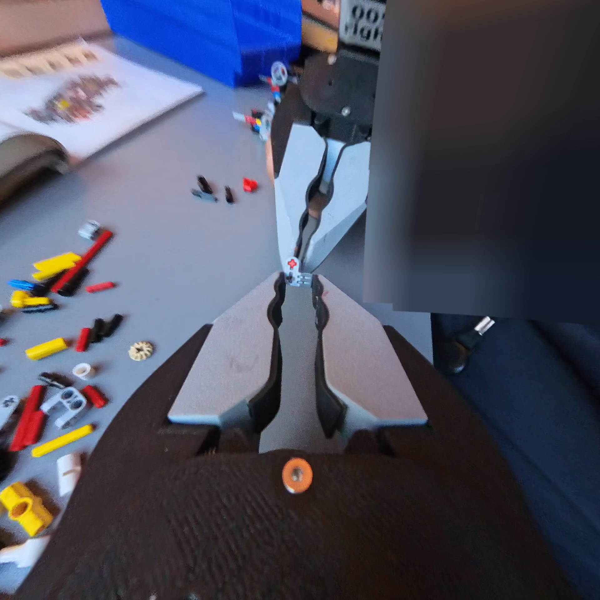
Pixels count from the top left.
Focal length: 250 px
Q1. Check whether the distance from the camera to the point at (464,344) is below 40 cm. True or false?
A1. true

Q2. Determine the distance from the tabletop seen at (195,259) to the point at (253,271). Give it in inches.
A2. Straight line: 1.9 in.

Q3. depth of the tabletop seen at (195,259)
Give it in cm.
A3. Roughly 21.3 cm.

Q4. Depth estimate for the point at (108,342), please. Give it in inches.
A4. Around 6.4 in.

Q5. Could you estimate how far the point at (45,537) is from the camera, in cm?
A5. 10.6 cm or so.

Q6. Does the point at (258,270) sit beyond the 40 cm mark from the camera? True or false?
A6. false

